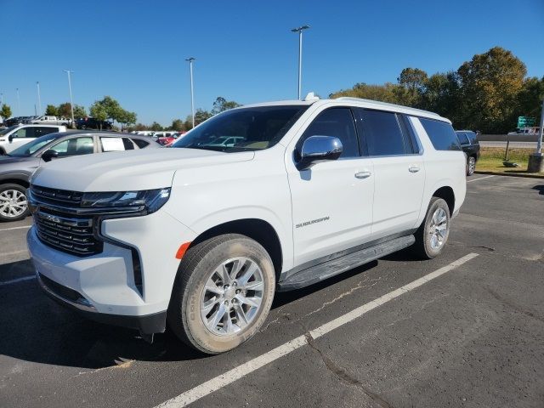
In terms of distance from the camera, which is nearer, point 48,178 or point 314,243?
point 48,178

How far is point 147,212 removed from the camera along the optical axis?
233 cm

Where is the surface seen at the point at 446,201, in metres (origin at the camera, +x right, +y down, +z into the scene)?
(2.45, -0.03, 5.46)

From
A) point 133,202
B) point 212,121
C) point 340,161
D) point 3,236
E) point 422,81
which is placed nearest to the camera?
point 133,202

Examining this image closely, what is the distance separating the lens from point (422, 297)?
3951 mm

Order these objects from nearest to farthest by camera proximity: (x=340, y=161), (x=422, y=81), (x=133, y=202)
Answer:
(x=133, y=202)
(x=340, y=161)
(x=422, y=81)

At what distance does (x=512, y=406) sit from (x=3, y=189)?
26.0 ft

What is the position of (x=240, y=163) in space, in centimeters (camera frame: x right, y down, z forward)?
(-23, -30, 284)

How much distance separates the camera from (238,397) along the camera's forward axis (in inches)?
96.0

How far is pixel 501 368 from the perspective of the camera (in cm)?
274

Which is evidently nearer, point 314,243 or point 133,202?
point 133,202

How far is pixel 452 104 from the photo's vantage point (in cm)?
5175

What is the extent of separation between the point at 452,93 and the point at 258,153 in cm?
5608

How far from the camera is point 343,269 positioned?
3547 mm

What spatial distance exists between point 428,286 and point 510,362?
4.75 ft

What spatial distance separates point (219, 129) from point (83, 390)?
2.47 metres

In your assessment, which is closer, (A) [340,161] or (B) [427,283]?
(A) [340,161]

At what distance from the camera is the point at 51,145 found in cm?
749

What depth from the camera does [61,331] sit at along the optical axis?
3.22m

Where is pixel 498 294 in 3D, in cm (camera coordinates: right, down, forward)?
(236, 94, 404)

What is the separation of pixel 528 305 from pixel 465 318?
2.61 feet

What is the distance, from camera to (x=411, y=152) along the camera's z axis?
178 inches

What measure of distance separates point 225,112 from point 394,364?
2954 millimetres
